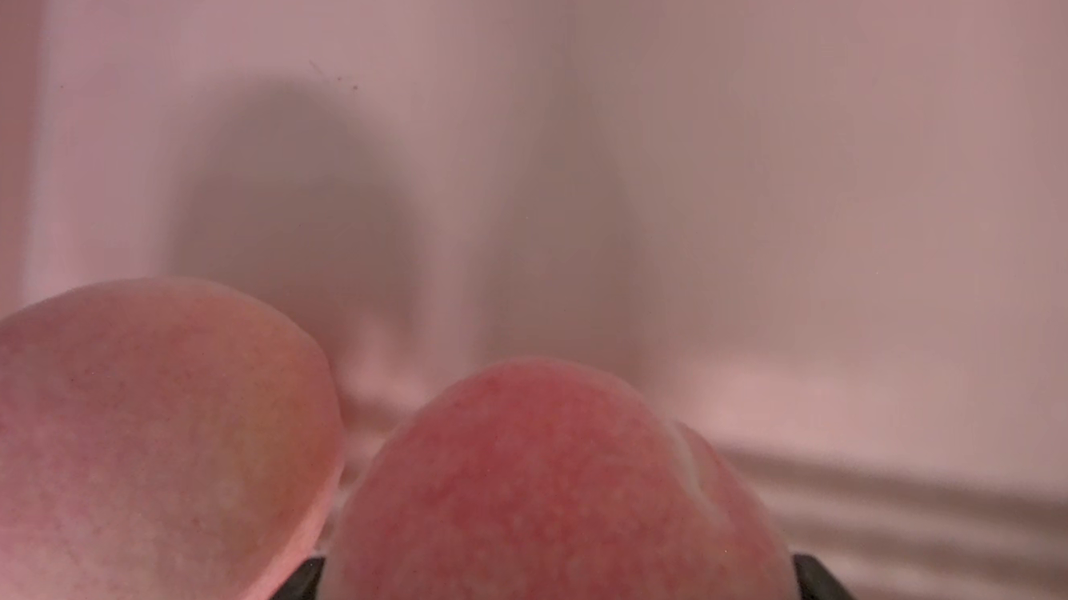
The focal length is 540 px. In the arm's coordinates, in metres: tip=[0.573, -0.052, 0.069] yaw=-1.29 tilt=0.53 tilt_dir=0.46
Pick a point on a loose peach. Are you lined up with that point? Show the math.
Loose peach: pixel (87, 478)
Spot straight below the gripper: (572, 488)
Error right in the picture ≈ -0.078 m
Error up in the picture ≈ 0.018 m
Picture right, in the arm's axes = (cos(yaw), sin(yaw)) = (cos(-1.29), sin(-1.29)) = (0.277, -0.961)
Picture up, in the arm's axes = (-sin(yaw), cos(yaw)) = (0.961, 0.277)
Move = error right × picture right + error up × picture up = -0.078 × (0.277, -0.961) + 0.018 × (0.961, 0.277) = (-0.004, 0.080) m
Goal = tip + move = (0.573, -0.052) + (-0.004, 0.080) = (0.569, 0.028) m
Distance to move = √((-0.004)² + 0.080²) = 0.080 m
Lined up (within 0.02 m)? 0.080 ≥ 0.02, so no
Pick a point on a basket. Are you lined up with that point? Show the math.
Basket: pixel (711, 36)
Spot straight below the gripper: (572, 488)
Error right in the picture ≈ 0.037 m
Error up in the picture ≈ 0.112 m
Picture right, in the arm's axes = (cos(yaw), sin(yaw)) = (cos(-1.29), sin(-1.29)) = (0.277, -0.961)
Picture up, in the arm's axes = (-sin(yaw), cos(yaw)) = (0.961, 0.277)
Move = error right × picture right + error up × picture up = 0.037 × (0.277, -0.961) + 0.112 × (0.961, 0.277) = (0.118, -0.005) m
Goal = tip + move = (0.573, -0.052) + (0.118, -0.005) = (0.691, -0.057) m
Distance to move = √(0.118² + (-0.005)²) = 0.118 m
Lined up (within 0.02 m)? 0.118 ≥ 0.02, so no
